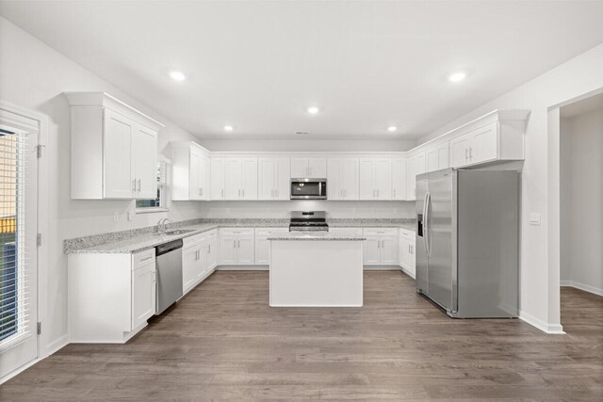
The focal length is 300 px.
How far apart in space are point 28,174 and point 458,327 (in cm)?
458

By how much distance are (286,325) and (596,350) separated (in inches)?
122

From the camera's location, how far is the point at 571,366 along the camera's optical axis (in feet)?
8.47

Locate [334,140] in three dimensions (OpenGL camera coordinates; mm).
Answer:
(779, 1404, -6875)

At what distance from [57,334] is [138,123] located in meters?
2.37

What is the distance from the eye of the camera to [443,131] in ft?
18.5

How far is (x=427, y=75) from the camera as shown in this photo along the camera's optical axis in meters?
3.36

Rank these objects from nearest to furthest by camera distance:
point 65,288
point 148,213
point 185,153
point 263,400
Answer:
1. point 263,400
2. point 65,288
3. point 148,213
4. point 185,153

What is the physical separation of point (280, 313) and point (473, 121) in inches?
143

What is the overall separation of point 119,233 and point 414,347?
12.0 ft

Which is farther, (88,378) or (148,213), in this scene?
(148,213)

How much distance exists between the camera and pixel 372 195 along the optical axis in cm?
656

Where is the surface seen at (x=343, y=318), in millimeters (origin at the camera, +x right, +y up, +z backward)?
(518, -1456, -3650)

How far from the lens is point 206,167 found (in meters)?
6.25

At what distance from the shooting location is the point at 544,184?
333 centimetres

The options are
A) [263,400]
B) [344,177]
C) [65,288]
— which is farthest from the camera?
[344,177]

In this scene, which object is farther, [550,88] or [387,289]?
[387,289]

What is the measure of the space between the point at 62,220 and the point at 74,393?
1552mm

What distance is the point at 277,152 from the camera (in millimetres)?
6531

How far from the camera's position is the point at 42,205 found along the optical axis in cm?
266

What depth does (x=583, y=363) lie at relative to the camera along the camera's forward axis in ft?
8.63

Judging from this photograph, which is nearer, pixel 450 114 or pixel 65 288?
pixel 65 288

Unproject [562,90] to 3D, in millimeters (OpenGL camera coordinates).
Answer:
(2730, 1151, -3082)
